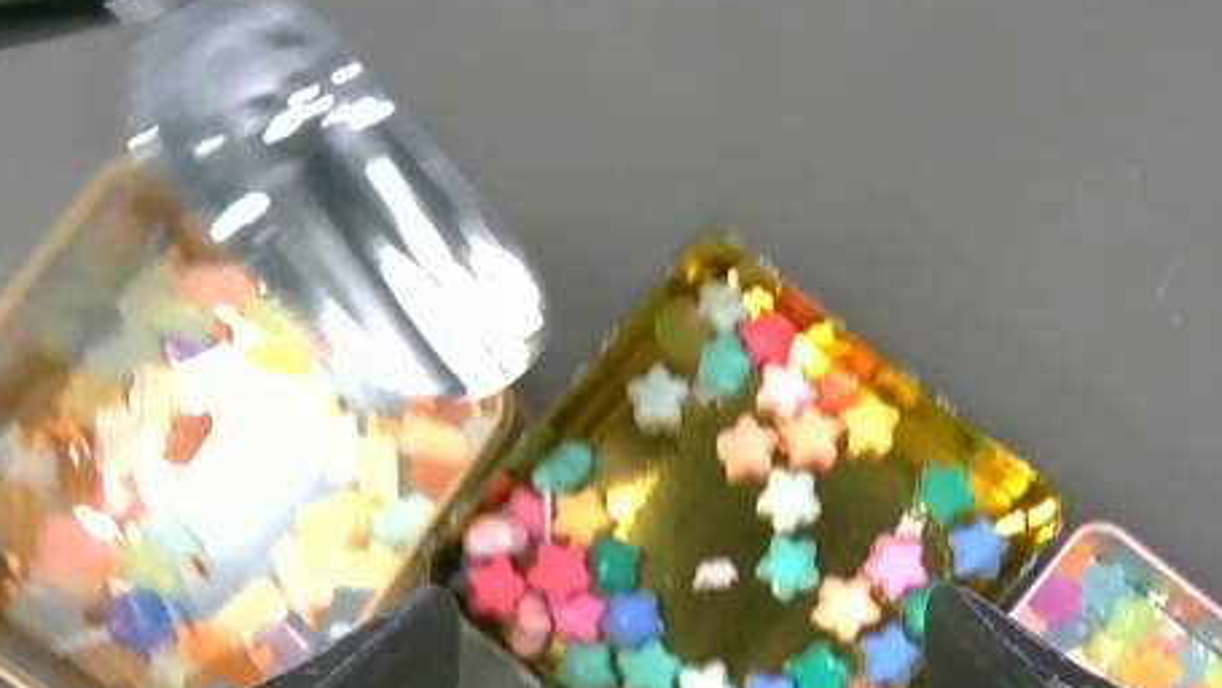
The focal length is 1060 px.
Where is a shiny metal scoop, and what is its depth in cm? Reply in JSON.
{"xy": [272, 135], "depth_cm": 24.7}
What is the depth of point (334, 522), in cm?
41.6
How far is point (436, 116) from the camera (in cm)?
45.2
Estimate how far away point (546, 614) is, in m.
0.399
